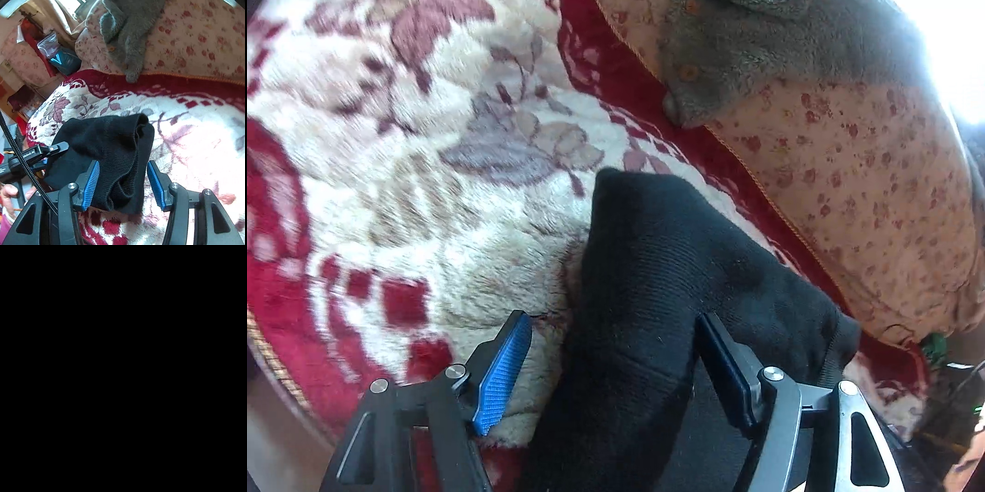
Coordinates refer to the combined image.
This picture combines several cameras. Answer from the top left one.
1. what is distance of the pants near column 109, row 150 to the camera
It's 14.0 centimetres away.
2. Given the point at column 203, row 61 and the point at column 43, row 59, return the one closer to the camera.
The point at column 203, row 61 is closer.
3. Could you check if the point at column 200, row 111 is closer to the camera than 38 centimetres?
yes
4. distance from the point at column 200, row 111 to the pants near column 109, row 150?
Looks like 18.1 centimetres.
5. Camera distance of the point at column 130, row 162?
Its depth is about 11.5 centimetres.
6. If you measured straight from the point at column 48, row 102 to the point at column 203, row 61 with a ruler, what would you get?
The distance is about 69.5 centimetres.
